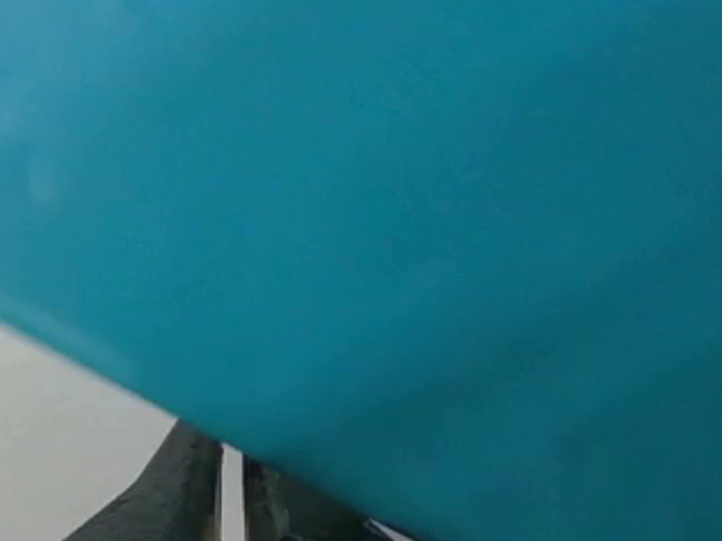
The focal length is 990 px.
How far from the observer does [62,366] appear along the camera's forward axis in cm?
16.0

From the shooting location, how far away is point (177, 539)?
3.50 inches

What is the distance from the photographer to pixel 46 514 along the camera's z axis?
0.17 meters

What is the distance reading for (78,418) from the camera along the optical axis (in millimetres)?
163
